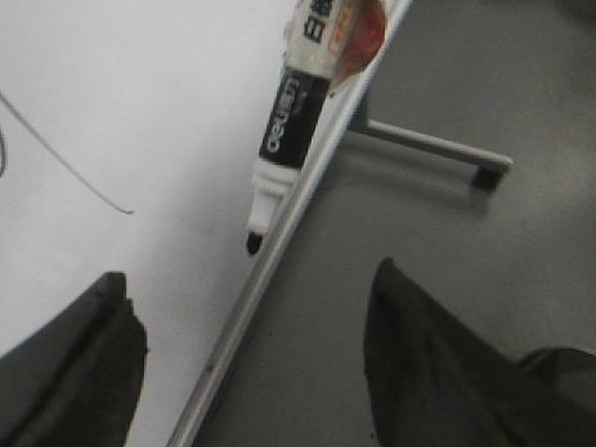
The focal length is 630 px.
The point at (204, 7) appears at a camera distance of 0.42 meters.
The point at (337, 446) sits 1.06 meters from the camera.
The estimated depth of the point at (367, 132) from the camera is 1.30 meters.
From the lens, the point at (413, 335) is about 0.10 meters away.
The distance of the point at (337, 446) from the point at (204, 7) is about 0.83 meters.
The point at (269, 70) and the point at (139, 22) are 0.11 meters apart.
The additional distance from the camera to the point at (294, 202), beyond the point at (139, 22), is 0.10 meters.
